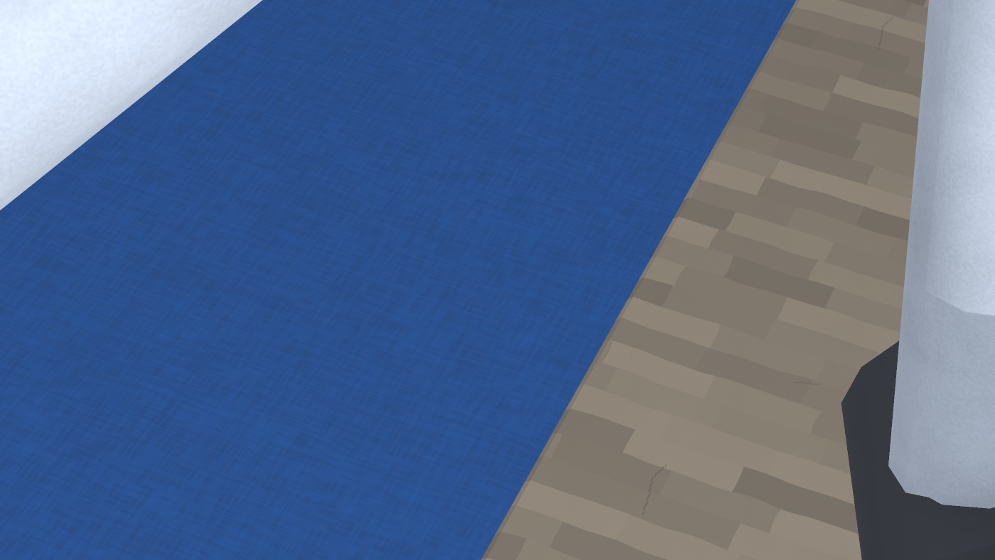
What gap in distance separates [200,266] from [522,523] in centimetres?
141.8

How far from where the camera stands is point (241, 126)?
2212 mm

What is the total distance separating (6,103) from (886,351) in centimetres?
30.1

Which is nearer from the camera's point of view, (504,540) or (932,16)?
(932,16)

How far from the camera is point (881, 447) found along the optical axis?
536 mm

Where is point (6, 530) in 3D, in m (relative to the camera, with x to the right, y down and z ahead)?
(-0.422, 0.215, 1.838)

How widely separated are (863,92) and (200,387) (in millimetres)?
1207

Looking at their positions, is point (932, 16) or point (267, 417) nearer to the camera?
point (932, 16)

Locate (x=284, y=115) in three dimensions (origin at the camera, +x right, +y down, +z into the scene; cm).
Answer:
(-22.1, -17.1, 222.5)

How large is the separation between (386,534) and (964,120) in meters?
1.45

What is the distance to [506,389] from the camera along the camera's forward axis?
1961 mm

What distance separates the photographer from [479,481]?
1.88 metres

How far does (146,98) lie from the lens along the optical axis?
7.352 feet

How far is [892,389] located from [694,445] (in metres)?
0.17

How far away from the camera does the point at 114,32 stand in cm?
30.8

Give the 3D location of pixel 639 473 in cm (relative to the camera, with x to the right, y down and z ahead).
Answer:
(4.7, 6.3, 69.9)

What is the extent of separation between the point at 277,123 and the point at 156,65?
6.269ft

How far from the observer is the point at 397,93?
2252 mm

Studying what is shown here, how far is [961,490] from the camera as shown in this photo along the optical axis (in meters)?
0.50

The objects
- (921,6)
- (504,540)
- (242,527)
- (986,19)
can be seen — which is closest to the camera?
(986,19)

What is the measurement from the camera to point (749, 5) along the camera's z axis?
2.37 metres

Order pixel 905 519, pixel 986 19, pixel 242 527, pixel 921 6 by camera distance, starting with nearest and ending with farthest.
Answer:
pixel 986 19, pixel 905 519, pixel 921 6, pixel 242 527
